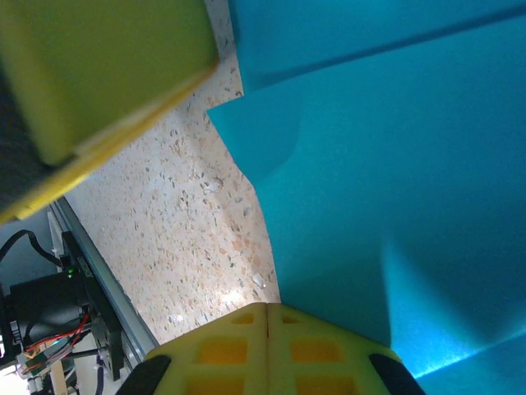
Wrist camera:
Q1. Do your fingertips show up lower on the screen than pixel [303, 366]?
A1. no

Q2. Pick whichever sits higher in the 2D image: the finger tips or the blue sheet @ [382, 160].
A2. the blue sheet @ [382, 160]

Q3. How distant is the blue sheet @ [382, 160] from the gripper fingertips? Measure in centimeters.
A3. 5.7cm

